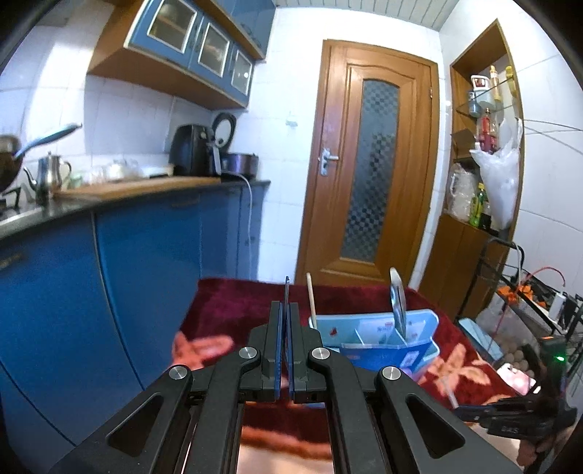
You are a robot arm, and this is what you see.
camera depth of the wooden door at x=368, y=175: 53.1 inches.
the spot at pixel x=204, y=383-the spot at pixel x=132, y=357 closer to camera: The spot at pixel x=204, y=383.
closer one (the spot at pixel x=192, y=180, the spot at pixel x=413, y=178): The spot at pixel x=192, y=180.
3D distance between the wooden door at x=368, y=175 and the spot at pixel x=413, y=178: 12.5 inches.
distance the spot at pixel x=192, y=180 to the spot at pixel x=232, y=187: 12.1 inches.
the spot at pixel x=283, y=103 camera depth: 52.2 inches.
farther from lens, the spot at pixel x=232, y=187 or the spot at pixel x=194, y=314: The spot at pixel x=232, y=187.
